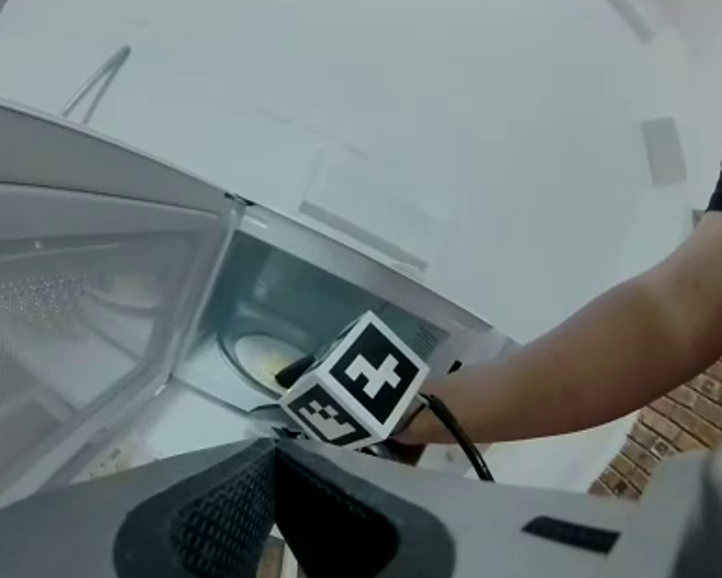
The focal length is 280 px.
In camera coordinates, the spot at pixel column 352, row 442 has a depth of 7.3 inches.
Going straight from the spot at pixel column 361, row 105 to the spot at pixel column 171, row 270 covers 22.9 inches.
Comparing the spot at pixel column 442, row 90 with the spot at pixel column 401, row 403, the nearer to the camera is the spot at pixel column 401, row 403.
